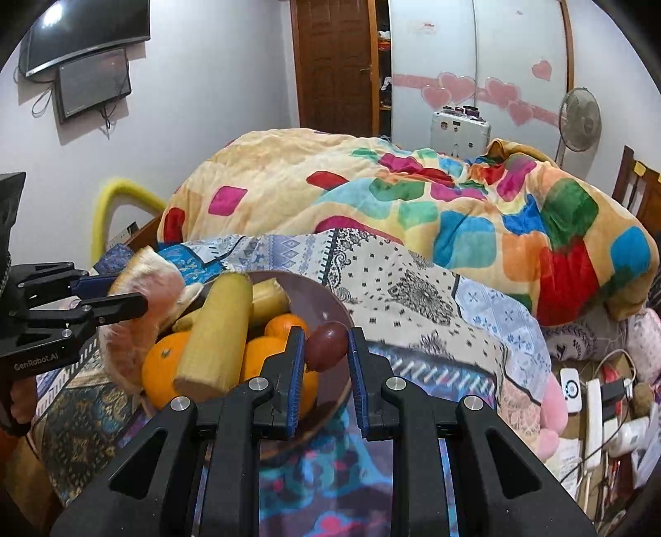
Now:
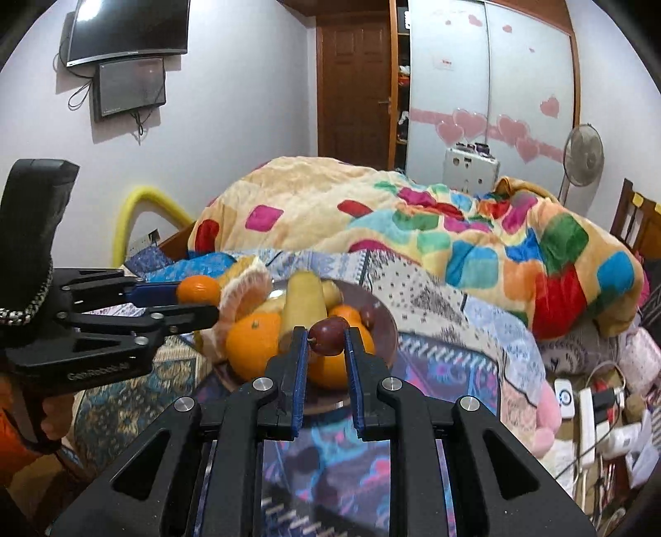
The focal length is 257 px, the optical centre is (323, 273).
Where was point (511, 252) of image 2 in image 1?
[510, 223]
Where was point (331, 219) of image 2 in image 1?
[298, 195]
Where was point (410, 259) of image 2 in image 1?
[388, 236]
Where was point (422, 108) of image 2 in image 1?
[405, 73]
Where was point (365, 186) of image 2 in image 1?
[341, 155]
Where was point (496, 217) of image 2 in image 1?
[490, 182]
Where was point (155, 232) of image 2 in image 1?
[134, 225]
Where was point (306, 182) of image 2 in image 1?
[275, 156]
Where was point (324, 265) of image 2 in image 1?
[287, 250]
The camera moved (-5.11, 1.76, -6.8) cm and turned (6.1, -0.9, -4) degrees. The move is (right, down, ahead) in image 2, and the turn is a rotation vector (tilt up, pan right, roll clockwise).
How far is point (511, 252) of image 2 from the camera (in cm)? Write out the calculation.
Match in image 1: (510, 223)
Lens distortion: too large to triangulate
Depth by eye ≈ 48.8 cm
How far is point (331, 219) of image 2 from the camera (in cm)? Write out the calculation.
Match in image 1: (298, 195)
Lens distortion: small
Without the rotation = (298, 195) rotated by (-6.1, 0.9, 4) degrees = (307, 223)
Parallax in x = 307 − 331 = -24 px
Pixels from centre = 307 − 323 = -16 px
Depth = (focal length × move right − pixels from centre × move ahead) / parallax = (257 × (-5.11) − (-16) × (-6.8)) / (-24) = (-1313.27 − 108.8) / (-24) = -1422.07 / (-24) = 59.3 cm
